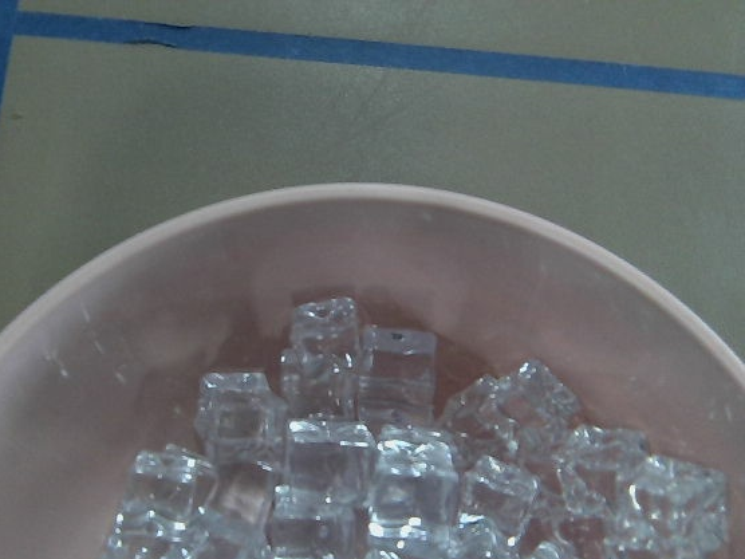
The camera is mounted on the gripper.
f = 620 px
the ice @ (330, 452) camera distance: 18 cm
